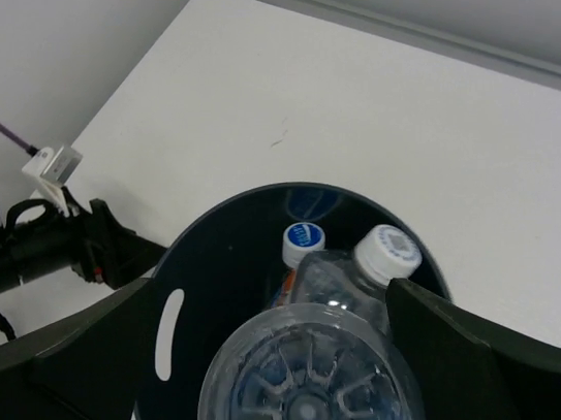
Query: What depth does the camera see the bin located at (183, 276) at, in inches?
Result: 10.7 inches or so.
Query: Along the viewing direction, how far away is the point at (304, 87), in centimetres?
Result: 60.1 centimetres, roughly.
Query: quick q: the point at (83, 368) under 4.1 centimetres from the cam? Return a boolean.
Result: false
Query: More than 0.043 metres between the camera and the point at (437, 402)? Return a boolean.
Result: true
